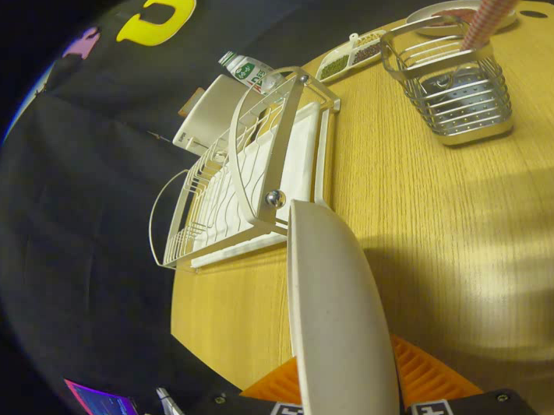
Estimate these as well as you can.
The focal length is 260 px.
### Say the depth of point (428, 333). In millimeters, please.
That's 128 mm.

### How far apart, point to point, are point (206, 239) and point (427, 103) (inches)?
I'd say 17.9 in.

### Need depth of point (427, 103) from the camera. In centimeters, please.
Looks like 15.3 cm.

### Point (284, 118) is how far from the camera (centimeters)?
Point (284, 118) sits about 26.2 cm away.

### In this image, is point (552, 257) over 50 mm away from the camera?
yes

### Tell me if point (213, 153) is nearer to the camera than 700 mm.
yes

